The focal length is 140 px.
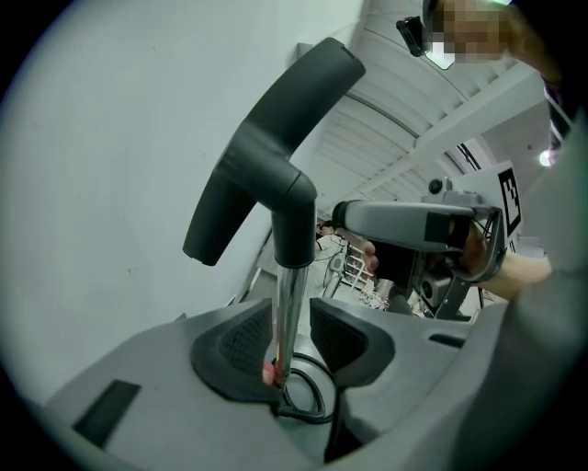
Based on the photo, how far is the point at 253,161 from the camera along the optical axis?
8.7 centimetres

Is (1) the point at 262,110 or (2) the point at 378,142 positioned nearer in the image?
(1) the point at 262,110

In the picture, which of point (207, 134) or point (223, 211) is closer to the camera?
point (223, 211)

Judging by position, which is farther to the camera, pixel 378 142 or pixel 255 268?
pixel 378 142

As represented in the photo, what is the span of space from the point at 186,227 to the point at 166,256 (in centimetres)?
7.5

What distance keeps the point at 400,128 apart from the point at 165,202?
209.0cm

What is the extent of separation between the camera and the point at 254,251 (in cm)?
113.4

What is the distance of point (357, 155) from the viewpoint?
6.604 feet

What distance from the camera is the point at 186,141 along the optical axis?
0.16 meters

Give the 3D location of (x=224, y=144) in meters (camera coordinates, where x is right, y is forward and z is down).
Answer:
(-0.147, 0.251, -0.192)

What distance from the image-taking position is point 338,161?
2408mm

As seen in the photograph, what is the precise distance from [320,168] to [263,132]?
324.3cm

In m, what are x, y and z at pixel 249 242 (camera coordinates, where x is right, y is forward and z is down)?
(-0.277, 0.857, 0.052)

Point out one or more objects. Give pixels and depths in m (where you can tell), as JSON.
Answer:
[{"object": "nozzle", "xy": [271, 148], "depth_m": 0.090}, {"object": "chrome wand", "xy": [287, 309]}]

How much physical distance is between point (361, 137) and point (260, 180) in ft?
7.44

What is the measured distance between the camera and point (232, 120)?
0.23 m

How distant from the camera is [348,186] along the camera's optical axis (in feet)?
9.96

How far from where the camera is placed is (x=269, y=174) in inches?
3.52
